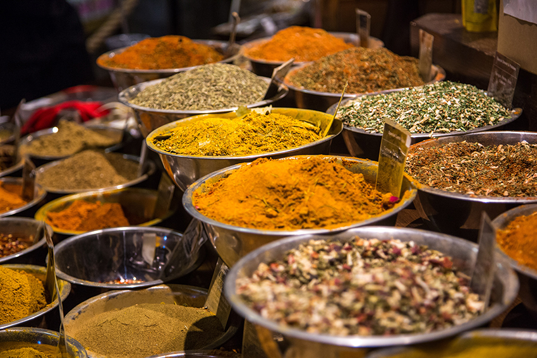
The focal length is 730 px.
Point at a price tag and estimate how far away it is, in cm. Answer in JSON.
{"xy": [485, 261], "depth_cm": 87.6}
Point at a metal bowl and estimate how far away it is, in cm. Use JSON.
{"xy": [256, 238], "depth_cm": 100.2}
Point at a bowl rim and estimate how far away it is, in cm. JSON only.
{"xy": [360, 340], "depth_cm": 79.3}
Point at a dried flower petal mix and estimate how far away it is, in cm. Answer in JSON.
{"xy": [362, 288], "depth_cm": 87.6}
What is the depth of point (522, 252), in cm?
93.4
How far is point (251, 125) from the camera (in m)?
1.36
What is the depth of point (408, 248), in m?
0.97
